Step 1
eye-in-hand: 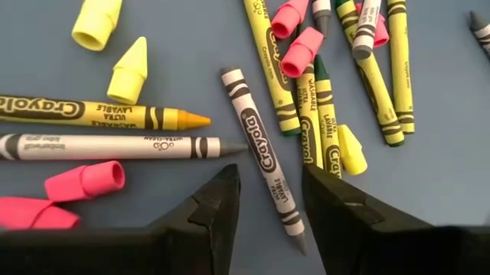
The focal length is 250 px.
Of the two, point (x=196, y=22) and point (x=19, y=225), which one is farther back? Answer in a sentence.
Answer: Ranking point (x=196, y=22) and point (x=19, y=225) by depth, the farther comes out as point (x=196, y=22).
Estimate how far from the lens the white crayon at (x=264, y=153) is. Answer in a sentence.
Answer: The image puts the white crayon at (x=264, y=153) at a depth of 10.8 cm.
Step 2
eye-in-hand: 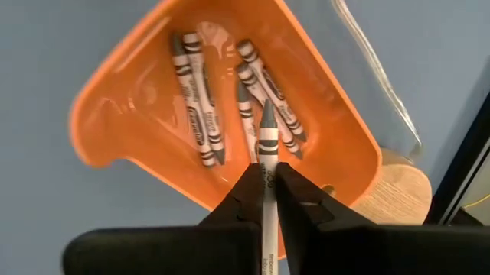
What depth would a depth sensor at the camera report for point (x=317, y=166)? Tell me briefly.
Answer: The z-distance from the camera to point (x=317, y=166) is 19.2 cm.
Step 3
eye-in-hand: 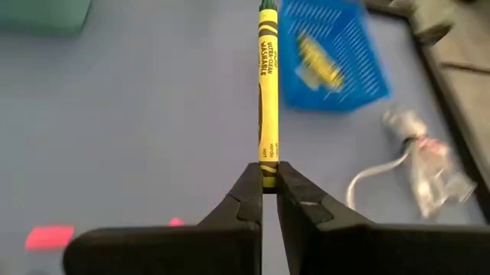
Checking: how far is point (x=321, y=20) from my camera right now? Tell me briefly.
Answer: The distance between the lens and point (x=321, y=20) is 33.9 cm.
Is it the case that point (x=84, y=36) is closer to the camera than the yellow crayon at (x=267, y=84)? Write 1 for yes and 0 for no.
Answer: 0
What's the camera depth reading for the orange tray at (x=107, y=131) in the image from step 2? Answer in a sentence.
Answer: The orange tray at (x=107, y=131) in the image from step 2 is at a depth of 12.1 cm.
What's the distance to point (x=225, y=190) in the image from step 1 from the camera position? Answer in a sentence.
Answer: The distance between the lens and point (x=225, y=190) in the image from step 1 is 7.9 cm.
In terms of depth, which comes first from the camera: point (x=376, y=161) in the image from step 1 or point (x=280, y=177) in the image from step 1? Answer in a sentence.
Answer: Of point (x=376, y=161) in the image from step 1 and point (x=280, y=177) in the image from step 1, the lower depth value goes to point (x=280, y=177) in the image from step 1.
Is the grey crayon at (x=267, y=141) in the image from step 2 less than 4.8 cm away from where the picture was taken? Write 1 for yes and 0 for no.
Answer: 0
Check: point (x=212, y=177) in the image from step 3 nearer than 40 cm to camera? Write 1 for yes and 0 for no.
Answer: 1
